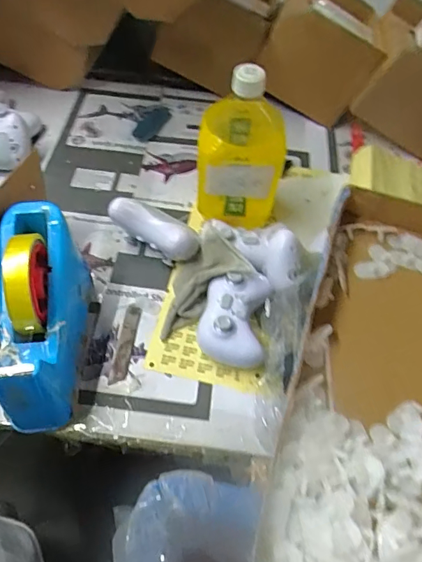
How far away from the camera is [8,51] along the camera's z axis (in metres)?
0.757

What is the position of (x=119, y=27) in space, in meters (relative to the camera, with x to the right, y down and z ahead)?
(-0.143, -0.399, 0.686)

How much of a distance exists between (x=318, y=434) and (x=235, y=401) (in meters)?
0.142

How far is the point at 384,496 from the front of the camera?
307mm

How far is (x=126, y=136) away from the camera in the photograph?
0.680 m

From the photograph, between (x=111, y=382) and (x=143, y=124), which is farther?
(x=143, y=124)

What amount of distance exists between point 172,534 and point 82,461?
95.2 centimetres

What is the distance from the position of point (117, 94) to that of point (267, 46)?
25.7 centimetres

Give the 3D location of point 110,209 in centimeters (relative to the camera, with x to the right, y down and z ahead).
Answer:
(-11.7, -8.4, 51.7)

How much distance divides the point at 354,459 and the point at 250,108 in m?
0.387

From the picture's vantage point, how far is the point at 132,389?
455mm

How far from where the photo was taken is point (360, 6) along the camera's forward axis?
87.8 centimetres

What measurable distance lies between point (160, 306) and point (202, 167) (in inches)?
6.47

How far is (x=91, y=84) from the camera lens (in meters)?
0.755

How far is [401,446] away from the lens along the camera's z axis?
1.072 feet

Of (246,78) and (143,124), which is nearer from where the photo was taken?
(246,78)

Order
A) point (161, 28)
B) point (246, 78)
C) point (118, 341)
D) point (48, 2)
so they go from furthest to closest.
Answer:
1. point (161, 28)
2. point (48, 2)
3. point (118, 341)
4. point (246, 78)

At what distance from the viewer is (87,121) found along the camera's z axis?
2.274 ft

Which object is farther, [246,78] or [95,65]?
[95,65]

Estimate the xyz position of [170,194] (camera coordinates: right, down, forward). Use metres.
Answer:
(-0.056, -0.121, 0.616)

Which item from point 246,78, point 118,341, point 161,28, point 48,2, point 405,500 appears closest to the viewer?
point 405,500

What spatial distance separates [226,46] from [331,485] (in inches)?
27.65

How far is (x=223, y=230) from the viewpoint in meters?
0.521
